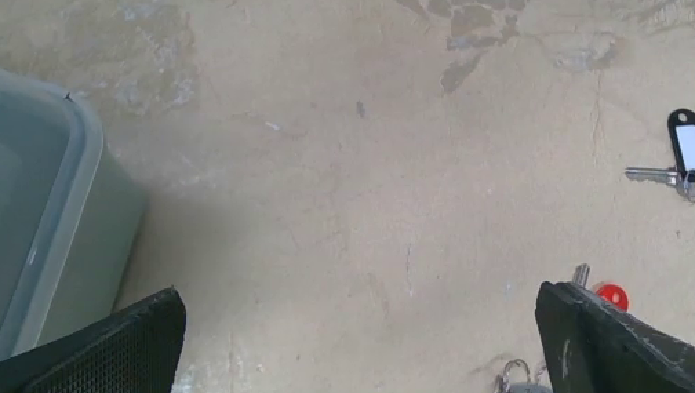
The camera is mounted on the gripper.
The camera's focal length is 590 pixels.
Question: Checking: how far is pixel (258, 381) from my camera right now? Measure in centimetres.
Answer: Roughly 32.9 centimetres.

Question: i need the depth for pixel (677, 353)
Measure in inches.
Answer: Roughly 3.8 inches.

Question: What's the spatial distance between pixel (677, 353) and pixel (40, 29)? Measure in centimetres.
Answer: Roughly 38.7 centimetres.

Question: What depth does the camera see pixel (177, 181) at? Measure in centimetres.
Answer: Roughly 35.2 centimetres.

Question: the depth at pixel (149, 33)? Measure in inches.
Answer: Roughly 14.6 inches.

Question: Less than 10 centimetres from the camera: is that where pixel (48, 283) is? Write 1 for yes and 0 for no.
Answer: 0

